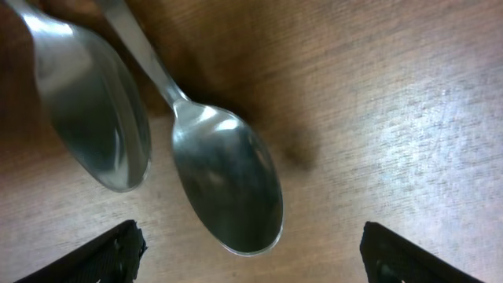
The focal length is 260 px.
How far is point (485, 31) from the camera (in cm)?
9.0
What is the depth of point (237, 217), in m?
0.103
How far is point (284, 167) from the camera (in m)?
0.117
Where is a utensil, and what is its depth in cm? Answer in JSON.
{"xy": [102, 123], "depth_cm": 9.1}
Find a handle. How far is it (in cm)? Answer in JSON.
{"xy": [119, 16], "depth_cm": 9.2}
